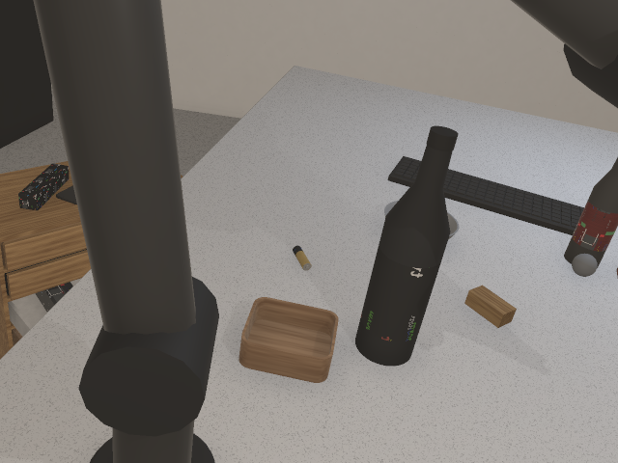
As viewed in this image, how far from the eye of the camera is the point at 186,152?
2.953 meters

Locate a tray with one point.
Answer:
(291,336)

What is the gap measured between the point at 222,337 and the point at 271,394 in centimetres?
11.0

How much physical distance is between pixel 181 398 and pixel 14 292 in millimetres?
1172

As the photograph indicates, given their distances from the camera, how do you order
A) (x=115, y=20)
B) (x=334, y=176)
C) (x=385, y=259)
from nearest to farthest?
1. (x=115, y=20)
2. (x=385, y=259)
3. (x=334, y=176)

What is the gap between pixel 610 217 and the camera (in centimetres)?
98.5

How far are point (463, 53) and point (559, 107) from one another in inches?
27.01

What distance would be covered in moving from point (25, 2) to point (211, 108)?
113.5 centimetres

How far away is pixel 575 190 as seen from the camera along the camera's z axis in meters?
1.356

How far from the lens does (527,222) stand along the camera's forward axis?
3.837 feet

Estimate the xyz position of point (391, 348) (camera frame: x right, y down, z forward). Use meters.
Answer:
(0.102, 0.145, 0.729)

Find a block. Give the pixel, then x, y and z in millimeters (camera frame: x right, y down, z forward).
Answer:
(490,306), at (262, 108, 852)

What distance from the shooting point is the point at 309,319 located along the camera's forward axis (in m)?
0.770

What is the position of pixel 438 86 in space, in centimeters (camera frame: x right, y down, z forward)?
(75.1, -84.0, 340.5)

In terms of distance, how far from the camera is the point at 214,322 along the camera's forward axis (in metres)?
0.475

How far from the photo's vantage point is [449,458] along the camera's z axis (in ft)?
2.072

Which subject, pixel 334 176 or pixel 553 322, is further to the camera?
pixel 334 176

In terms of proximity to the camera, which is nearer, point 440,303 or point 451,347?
point 451,347

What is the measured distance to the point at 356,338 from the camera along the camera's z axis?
766 millimetres
